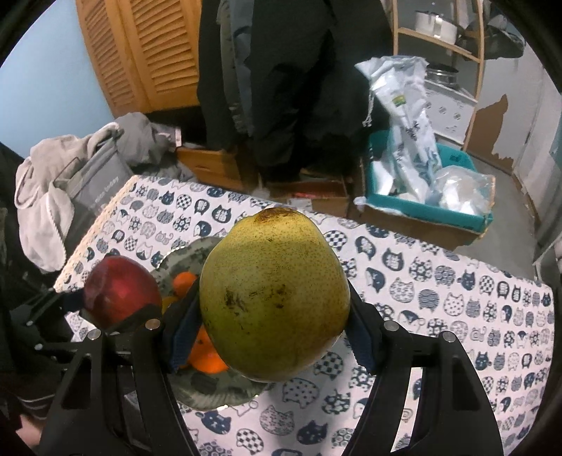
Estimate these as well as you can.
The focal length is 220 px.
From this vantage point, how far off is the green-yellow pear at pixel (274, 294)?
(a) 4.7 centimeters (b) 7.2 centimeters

(b) 7.2 centimeters

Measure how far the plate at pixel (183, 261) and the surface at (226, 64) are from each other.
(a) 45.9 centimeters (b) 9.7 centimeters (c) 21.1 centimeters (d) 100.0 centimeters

(a) 45.9 centimeters

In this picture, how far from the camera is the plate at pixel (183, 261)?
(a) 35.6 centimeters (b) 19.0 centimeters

(a) 35.6 centimeters

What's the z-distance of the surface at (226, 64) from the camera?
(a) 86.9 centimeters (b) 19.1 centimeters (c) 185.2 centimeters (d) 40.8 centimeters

(d) 40.8 centimeters

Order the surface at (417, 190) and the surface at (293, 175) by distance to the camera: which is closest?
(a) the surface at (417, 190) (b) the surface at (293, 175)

(a) the surface at (417, 190)

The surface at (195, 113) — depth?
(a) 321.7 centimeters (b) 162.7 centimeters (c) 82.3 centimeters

(c) 82.3 centimeters

